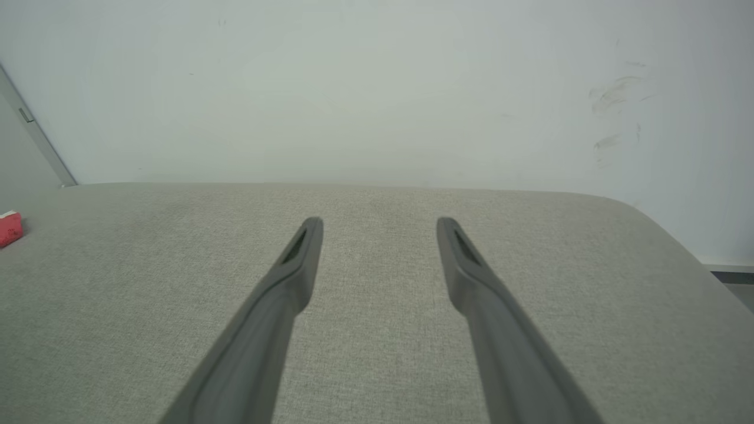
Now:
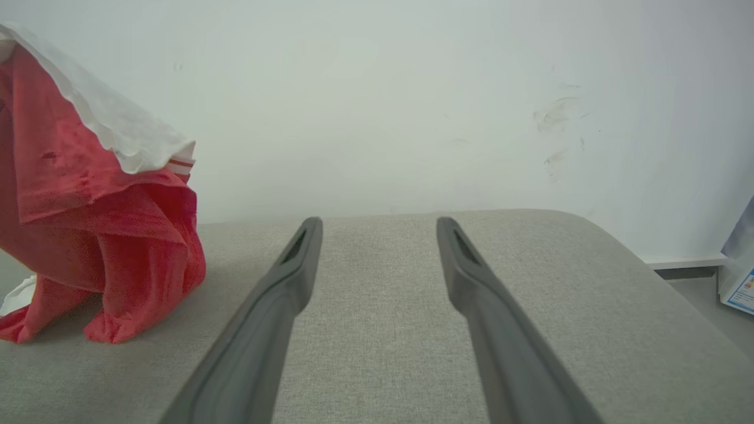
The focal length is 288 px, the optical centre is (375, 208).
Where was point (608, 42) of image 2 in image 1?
[682, 18]
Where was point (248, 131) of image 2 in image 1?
[287, 93]
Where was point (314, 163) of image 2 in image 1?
[351, 130]
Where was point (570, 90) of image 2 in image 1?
[633, 69]
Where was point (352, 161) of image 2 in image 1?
[390, 130]
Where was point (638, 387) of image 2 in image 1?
[685, 379]
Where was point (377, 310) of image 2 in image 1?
[416, 278]
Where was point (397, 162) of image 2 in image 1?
[436, 134]
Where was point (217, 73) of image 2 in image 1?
[261, 30]
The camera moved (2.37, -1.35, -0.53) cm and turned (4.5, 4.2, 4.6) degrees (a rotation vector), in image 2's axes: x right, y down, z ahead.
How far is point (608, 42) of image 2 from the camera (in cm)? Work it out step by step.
In image 1: (682, 18)
Lens distortion: too large to triangulate
Depth: about 49.9 cm
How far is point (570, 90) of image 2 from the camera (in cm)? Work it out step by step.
In image 1: (633, 69)
Lens distortion: too large to triangulate
Depth: about 53.9 cm
